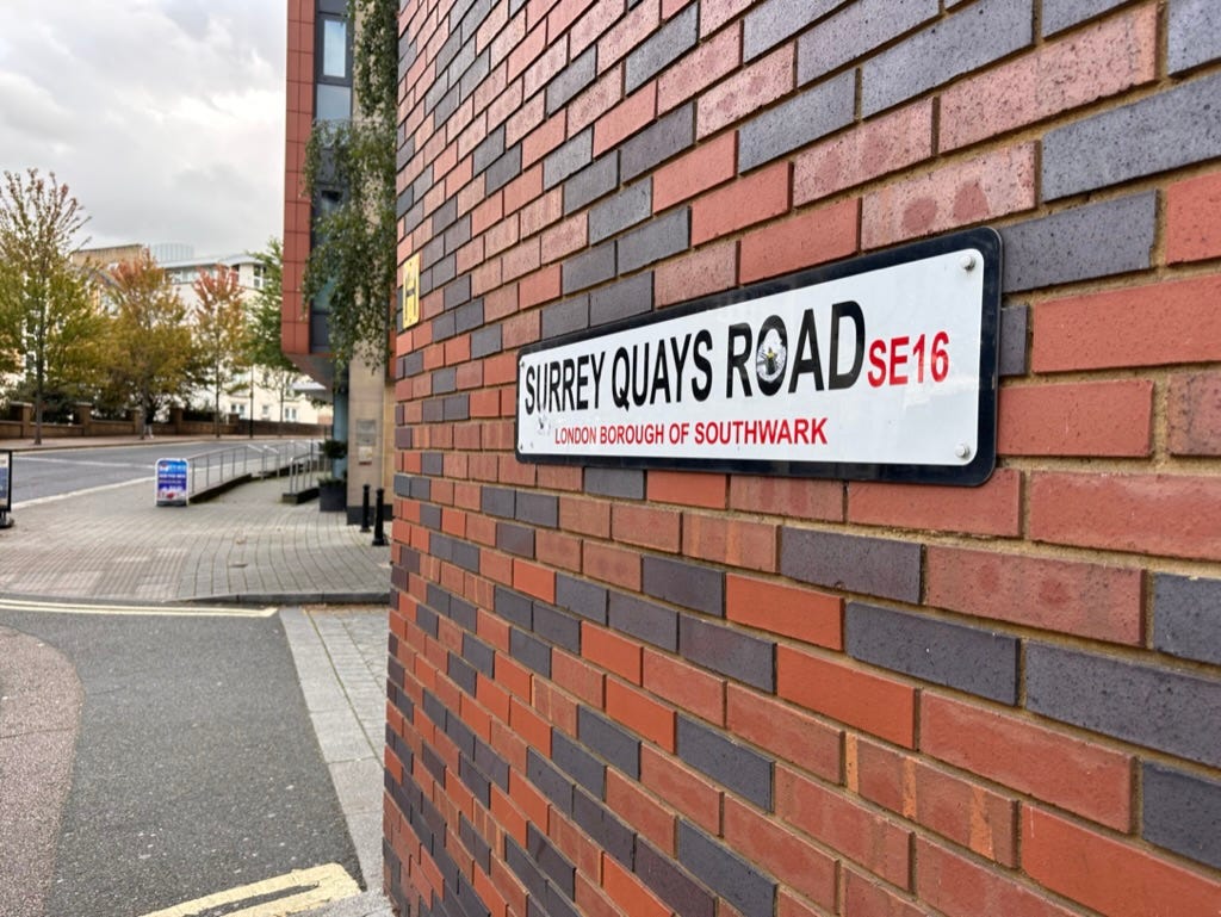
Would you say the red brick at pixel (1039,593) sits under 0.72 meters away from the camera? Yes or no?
No
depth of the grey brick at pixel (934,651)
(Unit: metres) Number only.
1.19
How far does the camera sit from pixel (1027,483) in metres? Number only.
1.11
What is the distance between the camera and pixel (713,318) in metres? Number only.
1.50
